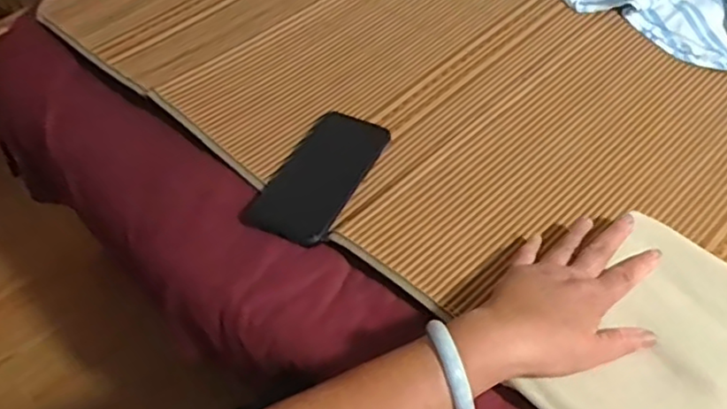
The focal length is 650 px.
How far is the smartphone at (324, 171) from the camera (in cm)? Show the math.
Opposite edges: (354, 116), (276, 235)
True size parallel to the image plane ≈ 14.3 cm
Apparent size = √((354 − 276)² + (235 − 116)²) = 142 px
Distance from the camera = focal length × true size / apparent size = 650 × 14.3 / 142 = 65.5 cm
